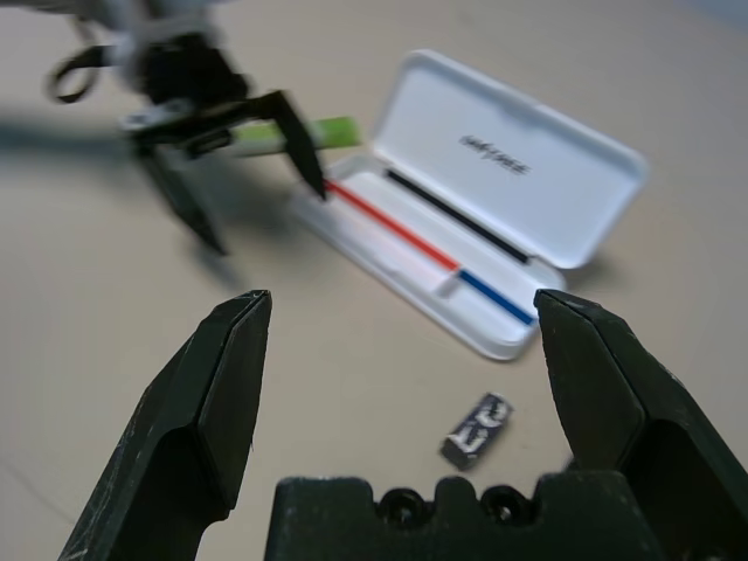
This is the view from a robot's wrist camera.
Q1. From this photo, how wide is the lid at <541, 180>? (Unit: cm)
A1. 8.9 cm

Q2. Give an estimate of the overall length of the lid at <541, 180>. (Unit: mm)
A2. 187 mm

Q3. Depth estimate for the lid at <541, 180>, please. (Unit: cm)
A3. 31.3 cm

